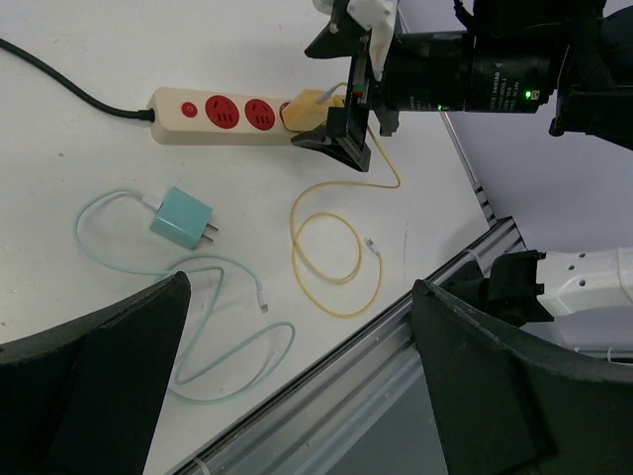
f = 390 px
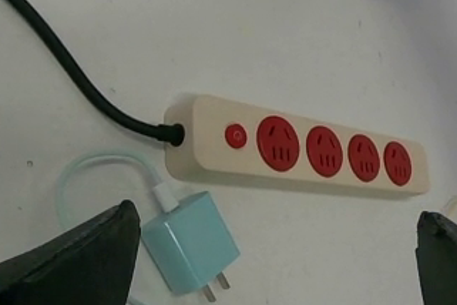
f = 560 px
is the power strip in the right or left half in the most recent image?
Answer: right
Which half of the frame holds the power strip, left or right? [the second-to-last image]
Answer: left
